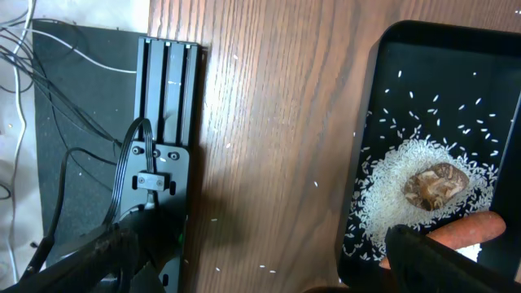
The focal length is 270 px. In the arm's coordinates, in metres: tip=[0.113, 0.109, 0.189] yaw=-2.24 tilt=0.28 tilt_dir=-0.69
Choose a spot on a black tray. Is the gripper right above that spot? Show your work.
Black tray: pixel (458, 62)
Going straight down, the gripper lands at: (260, 145)
Gap right in the image ≈ 0.204 m
Gap up in the image ≈ 0.091 m
Image right, in the arm's axes = (cos(yaw), sin(yaw)) = (cos(-2.24), sin(-2.24)) = (-0.620, -0.784)
Image up, in the arm's axes = (-sin(yaw), cos(yaw)) = (0.784, -0.620)
Move = gap right × image right + gap up × image up = 0.204 × (-0.620, -0.784) + 0.091 × (0.784, -0.620) = (-0.055, -0.216) m
Target = tip + move = (0.113, 0.109) + (-0.055, -0.216) = (0.058, -0.107) m
Distance to move = √((-0.055)² + (-0.216)²) = 0.223 m
Lined up (within 0.02 m)? 0.223 ≥ 0.02, so no
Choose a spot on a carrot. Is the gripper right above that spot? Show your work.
Carrot: pixel (480, 227)
Going straight down, the gripper lands at: (260, 145)
Gap right in the image ≈ 0.234 m
Gap up in the image ≈ -0.080 m
Image right, in the arm's axes = (cos(yaw), sin(yaw)) = (cos(-2.24), sin(-2.24)) = (-0.620, -0.784)
Image up, in the arm's axes = (-sin(yaw), cos(yaw)) = (0.784, -0.620)
Move = gap right × image right + gap up × image up = 0.234 × (-0.620, -0.784) + (-0.080) × (0.784, -0.620) = (-0.208, -0.134) m
Target = tip + move = (0.113, 0.109) + (-0.208, -0.134) = (-0.095, -0.025) m
Distance to move = √((-0.208)² + (-0.134)²) = 0.247 m
Lined up (within 0.02 m)? 0.247 ≥ 0.02, so no
